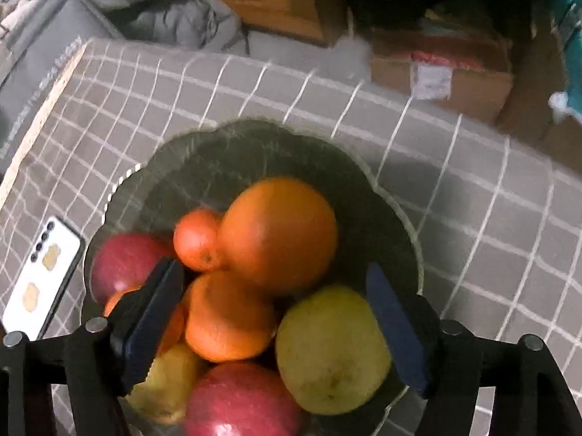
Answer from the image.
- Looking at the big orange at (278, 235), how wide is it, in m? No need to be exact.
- 0.06 meters.
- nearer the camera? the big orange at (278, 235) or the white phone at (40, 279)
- The big orange.
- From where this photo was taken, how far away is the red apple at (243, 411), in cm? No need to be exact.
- 12 centimeters.
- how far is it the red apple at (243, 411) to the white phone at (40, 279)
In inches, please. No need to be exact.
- 11 inches.
